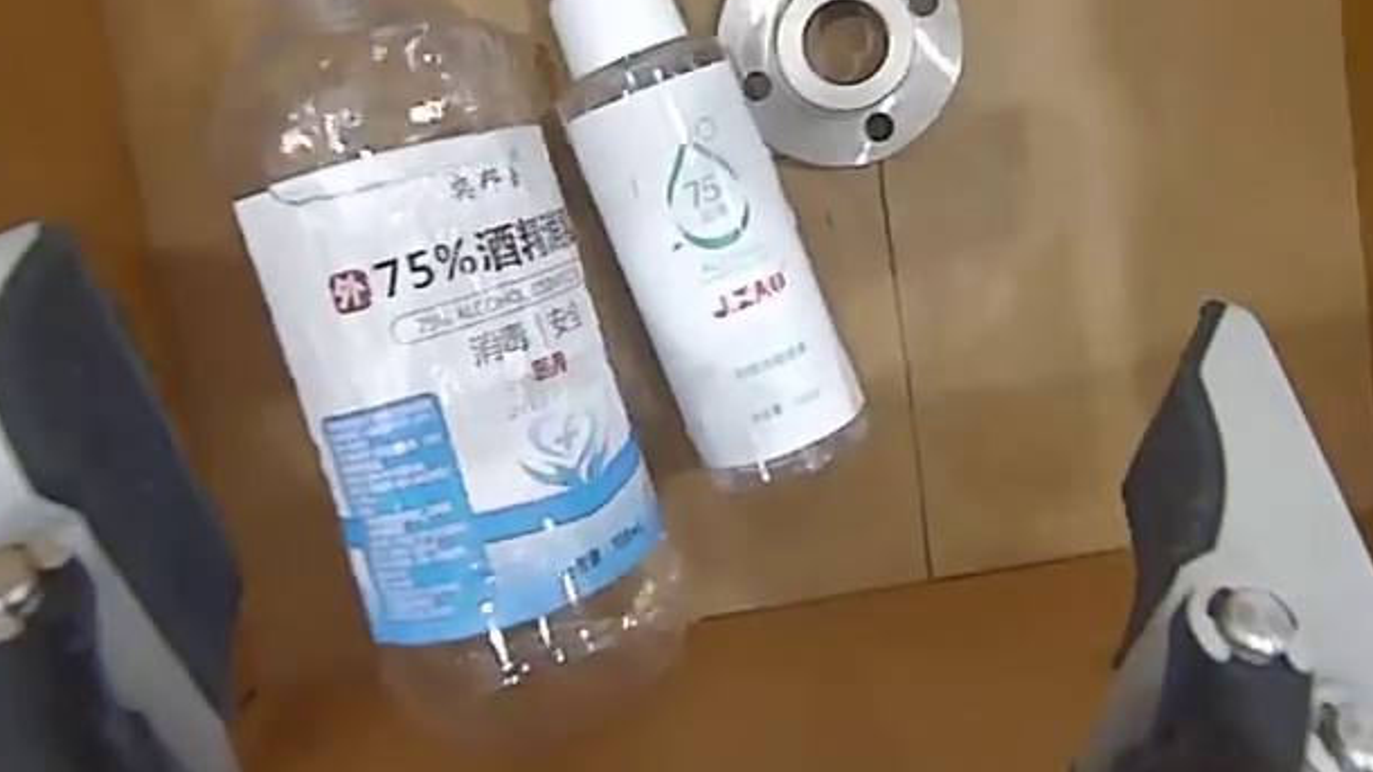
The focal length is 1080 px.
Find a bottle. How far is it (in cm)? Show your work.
Position in the image: (667, 149)
Endpoints: (597, 202), (758, 138)
Span in the image = sqrt((758 - 597)^2 + (202 - 138)^2) = 173 px
Physical span: about 3.6 cm
Distance from the camera = focal length * physical span / span in the image = 1080 * 3.6 / 173 = 22.5 cm
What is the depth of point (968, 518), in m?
0.259
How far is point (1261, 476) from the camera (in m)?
0.095
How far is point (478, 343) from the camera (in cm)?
19.9
